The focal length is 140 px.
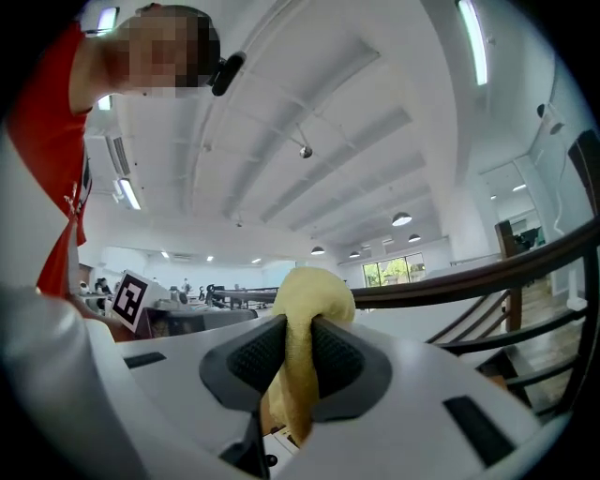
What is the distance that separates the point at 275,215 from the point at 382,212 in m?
4.046

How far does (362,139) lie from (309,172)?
1.523 meters

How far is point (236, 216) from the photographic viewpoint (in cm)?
463.0

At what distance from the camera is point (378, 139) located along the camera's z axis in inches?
91.68

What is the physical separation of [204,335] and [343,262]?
21.544ft

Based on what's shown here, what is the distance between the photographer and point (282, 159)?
293.0 cm

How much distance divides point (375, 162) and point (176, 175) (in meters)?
4.840

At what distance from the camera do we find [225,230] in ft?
14.889

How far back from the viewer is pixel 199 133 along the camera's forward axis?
5.685 ft

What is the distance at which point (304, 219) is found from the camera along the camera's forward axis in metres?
5.473

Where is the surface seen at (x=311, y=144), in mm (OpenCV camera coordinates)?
(275, -2097, 2627)

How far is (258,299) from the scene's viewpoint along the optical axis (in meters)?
1.108

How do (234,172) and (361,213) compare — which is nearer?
(234,172)

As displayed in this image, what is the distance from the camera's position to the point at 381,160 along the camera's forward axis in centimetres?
295.0

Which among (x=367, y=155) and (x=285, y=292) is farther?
(x=367, y=155)

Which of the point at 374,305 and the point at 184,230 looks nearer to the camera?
the point at 374,305

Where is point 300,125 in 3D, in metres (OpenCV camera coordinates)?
(0.030, -2.078, 2.044)

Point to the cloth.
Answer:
(309,290)
